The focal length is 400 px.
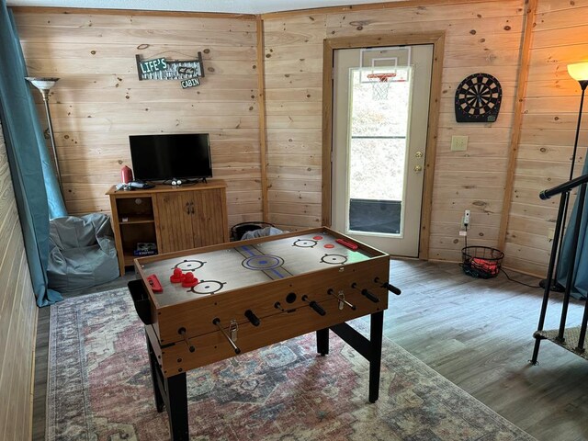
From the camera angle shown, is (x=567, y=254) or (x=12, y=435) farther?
(x=567, y=254)

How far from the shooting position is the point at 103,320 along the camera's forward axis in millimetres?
2912

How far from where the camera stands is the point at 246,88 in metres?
4.12

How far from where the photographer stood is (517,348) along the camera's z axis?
2514 millimetres

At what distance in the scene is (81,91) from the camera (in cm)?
375

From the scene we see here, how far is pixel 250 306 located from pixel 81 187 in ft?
10.1

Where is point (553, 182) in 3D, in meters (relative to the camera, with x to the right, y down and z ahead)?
(2.18, -0.32, 3.38)

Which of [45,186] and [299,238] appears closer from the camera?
[299,238]

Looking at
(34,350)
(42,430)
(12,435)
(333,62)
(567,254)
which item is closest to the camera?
(12,435)

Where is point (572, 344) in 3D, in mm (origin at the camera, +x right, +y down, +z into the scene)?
(1525, 681, 2203)

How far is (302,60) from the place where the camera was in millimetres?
3902

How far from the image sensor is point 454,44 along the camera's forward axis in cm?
349

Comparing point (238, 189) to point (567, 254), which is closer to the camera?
point (567, 254)

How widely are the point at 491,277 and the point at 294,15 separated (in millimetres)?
3023

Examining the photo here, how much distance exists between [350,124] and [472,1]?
4.64ft

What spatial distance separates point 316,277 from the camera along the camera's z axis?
1710 mm

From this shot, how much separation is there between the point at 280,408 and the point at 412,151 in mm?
2660

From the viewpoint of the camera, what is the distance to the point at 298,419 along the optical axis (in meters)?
1.96

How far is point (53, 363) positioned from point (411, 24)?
12.3ft

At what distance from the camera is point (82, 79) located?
373 centimetres

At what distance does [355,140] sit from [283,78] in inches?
37.3

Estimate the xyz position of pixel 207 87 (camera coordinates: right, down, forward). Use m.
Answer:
(-0.87, -1.33, 4.03)

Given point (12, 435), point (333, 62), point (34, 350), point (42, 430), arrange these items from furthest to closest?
point (333, 62), point (34, 350), point (42, 430), point (12, 435)
